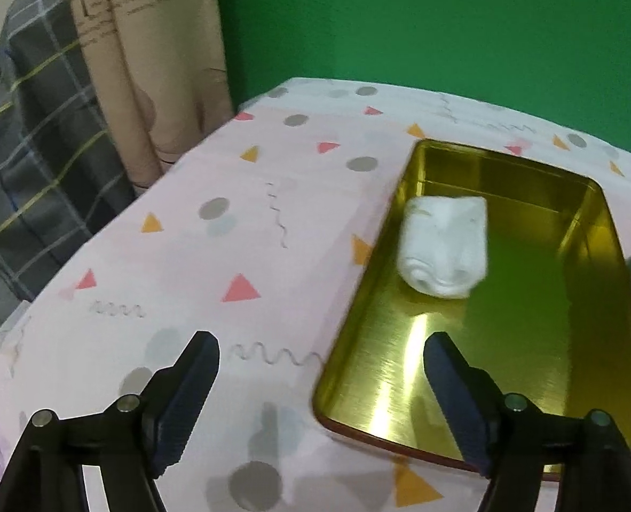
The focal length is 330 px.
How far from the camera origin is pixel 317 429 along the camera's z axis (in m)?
0.17

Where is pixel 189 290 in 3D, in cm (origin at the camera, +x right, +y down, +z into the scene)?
(-9.8, 2.7, 24.3)

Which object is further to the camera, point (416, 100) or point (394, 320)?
point (416, 100)

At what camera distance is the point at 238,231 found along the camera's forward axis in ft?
0.92

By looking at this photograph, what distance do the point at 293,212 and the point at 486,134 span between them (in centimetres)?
25.1

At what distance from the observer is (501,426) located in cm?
6.5

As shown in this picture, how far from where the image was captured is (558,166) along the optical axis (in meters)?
0.28

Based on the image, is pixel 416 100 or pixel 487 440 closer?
pixel 487 440

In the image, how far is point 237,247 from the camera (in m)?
0.27

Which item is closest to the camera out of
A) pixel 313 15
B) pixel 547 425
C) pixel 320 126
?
pixel 547 425

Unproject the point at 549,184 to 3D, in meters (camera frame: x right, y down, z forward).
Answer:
(0.201, -0.061, 0.227)

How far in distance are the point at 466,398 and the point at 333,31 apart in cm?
52.7

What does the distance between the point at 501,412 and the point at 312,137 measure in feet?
1.15

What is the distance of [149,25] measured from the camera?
0.30m

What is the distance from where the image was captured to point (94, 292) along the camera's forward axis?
0.836 ft

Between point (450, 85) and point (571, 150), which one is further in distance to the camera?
point (450, 85)

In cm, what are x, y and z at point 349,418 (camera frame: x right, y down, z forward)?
(1.9, 9.3, 17.0)

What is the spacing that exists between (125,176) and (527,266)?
76.4 centimetres

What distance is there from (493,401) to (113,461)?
0.308ft

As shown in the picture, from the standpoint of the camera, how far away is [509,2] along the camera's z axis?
0.27 metres

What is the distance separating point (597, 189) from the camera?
0.20 m

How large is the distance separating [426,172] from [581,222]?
0.15m

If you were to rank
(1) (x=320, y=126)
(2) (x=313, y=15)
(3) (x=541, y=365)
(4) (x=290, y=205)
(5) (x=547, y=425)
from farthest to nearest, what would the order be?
(2) (x=313, y=15), (1) (x=320, y=126), (4) (x=290, y=205), (3) (x=541, y=365), (5) (x=547, y=425)
